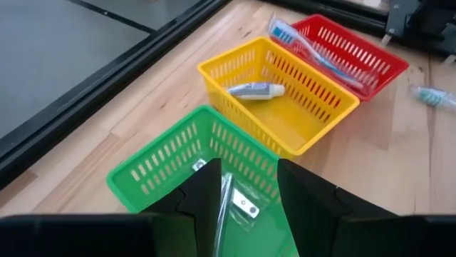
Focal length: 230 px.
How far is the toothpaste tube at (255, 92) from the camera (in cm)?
29.4
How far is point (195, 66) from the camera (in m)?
0.35
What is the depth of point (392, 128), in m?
0.30
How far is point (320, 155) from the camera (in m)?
0.27
